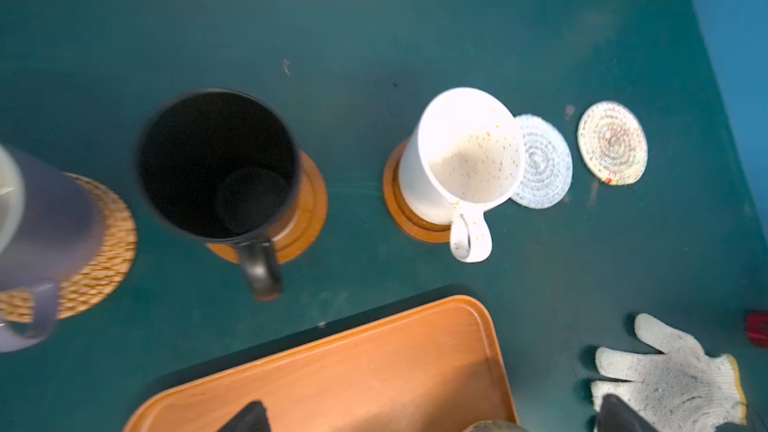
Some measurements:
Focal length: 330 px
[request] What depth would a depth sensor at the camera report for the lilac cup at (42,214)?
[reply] about 0.188 m
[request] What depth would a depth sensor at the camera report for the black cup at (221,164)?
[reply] about 0.260 m
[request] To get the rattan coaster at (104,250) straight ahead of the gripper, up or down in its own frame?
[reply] down
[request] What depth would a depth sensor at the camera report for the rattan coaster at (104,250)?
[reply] about 0.255 m
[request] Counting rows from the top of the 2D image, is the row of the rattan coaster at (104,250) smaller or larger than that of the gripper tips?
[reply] smaller
